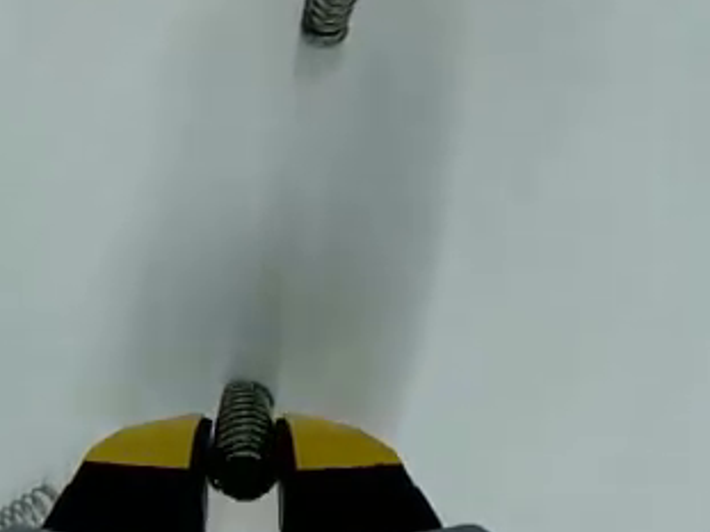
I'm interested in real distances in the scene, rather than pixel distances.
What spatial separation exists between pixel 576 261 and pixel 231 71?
0.146 m

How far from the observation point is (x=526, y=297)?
17.0 cm

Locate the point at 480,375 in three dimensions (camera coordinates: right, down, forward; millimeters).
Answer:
(46, 39, 167)

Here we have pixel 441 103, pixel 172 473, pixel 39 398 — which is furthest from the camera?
pixel 441 103

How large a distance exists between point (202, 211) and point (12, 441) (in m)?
0.109

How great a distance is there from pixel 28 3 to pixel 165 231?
0.351 ft

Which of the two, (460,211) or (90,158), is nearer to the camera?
(90,158)

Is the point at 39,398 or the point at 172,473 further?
the point at 39,398

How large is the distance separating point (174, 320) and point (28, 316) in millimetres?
51

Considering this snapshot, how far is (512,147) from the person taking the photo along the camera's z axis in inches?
6.69

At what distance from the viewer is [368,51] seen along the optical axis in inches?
6.22

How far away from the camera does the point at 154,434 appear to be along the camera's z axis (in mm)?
93

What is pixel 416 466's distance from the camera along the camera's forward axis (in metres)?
0.162

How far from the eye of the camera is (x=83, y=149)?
0.137 metres

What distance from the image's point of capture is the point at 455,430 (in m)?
0.165

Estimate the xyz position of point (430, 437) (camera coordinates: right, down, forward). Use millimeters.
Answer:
(29, 60, 163)

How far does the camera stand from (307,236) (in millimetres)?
153

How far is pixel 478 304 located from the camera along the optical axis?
0.166 meters

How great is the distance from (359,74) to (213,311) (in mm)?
93

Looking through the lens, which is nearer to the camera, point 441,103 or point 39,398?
point 39,398

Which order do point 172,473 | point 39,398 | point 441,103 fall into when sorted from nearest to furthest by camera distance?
point 172,473, point 39,398, point 441,103

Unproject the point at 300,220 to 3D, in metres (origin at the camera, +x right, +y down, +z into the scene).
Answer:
(-0.017, -0.015, 0.152)

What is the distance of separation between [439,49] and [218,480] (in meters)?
0.156
